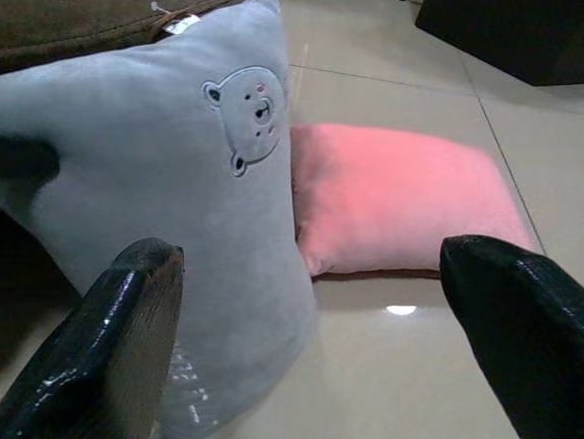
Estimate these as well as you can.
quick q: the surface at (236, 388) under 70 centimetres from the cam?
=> yes
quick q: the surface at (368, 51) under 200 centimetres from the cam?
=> yes
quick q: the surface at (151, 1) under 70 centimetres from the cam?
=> yes
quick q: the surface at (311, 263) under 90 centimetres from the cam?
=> yes
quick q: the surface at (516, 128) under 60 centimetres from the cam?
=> no
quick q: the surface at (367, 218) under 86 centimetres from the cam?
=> yes
